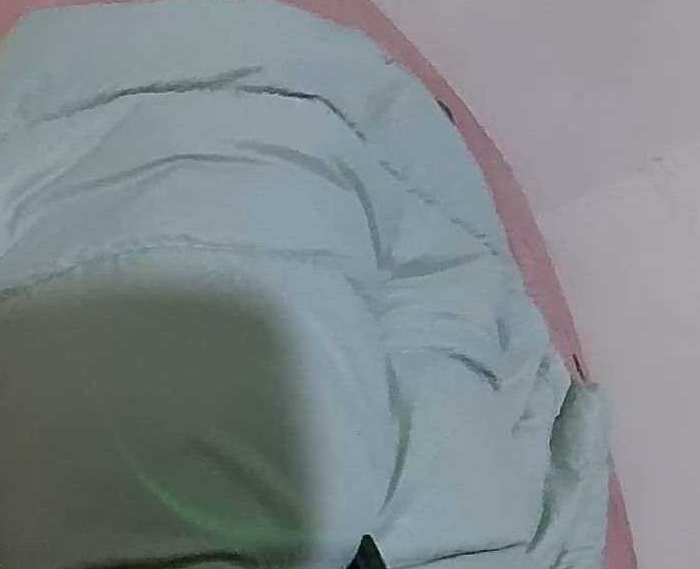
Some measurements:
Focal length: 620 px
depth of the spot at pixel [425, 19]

Estimated at 70.0 centimeters.

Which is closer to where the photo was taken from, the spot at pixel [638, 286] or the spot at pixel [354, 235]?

The spot at pixel [354, 235] sits closer.

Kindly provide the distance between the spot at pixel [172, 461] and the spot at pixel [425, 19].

It comes to 71.3 centimeters.

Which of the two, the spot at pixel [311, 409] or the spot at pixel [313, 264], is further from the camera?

The spot at pixel [313, 264] is the more distant one.

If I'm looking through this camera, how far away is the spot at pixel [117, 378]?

9.5 centimeters, roughly.

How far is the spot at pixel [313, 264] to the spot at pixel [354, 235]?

They're about 2.4 centimeters apart.

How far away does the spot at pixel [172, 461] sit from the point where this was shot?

That's 9.0 centimeters.

